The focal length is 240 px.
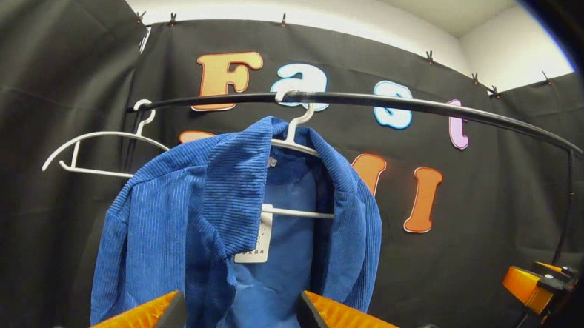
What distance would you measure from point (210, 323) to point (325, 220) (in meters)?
0.274

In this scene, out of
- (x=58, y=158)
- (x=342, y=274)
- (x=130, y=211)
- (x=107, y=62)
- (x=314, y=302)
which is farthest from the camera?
(x=107, y=62)

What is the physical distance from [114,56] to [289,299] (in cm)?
113.7

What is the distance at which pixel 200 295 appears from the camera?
0.917ft

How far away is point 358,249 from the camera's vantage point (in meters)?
0.330

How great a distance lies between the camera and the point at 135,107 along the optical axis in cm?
42.4

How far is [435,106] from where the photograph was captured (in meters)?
0.232

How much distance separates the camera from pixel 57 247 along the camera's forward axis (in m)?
0.458

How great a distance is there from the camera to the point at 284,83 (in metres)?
0.897

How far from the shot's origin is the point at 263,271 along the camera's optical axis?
0.339 m

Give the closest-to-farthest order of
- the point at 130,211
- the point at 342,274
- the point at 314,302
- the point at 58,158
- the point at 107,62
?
1. the point at 314,302
2. the point at 130,211
3. the point at 342,274
4. the point at 58,158
5. the point at 107,62

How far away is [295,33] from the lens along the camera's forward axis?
948 millimetres

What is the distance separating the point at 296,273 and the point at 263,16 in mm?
1215

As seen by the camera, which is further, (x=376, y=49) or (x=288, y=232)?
(x=376, y=49)

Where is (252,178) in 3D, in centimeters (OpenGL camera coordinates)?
(-4.4, -1.8, -26.0)

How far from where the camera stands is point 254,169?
0.261m

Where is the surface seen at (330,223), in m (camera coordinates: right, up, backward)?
(0.064, -0.107, -0.367)

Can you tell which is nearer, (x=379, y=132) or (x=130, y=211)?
(x=130, y=211)

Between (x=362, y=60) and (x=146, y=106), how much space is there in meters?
0.875

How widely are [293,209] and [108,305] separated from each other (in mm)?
324

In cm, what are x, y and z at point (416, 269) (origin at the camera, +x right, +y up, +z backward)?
(58.2, -50.2, -85.3)

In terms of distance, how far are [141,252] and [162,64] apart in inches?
39.62
